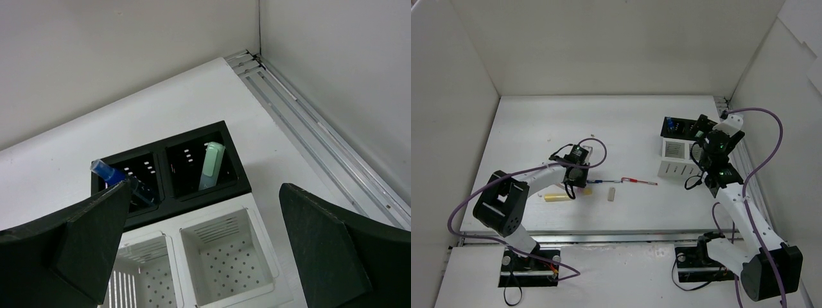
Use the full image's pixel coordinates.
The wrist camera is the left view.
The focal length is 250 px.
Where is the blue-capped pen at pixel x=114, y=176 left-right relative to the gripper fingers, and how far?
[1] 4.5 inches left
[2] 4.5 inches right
[1]
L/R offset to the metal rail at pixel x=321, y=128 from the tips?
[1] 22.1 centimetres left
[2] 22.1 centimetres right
[2]
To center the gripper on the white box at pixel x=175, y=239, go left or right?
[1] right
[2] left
[2]
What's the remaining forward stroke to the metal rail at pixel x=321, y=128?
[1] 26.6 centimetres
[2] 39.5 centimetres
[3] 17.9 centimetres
[1]
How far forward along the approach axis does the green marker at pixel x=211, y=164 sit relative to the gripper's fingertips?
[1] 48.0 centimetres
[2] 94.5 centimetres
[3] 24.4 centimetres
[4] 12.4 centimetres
[4]
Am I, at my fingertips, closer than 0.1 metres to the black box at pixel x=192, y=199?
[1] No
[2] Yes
[1]
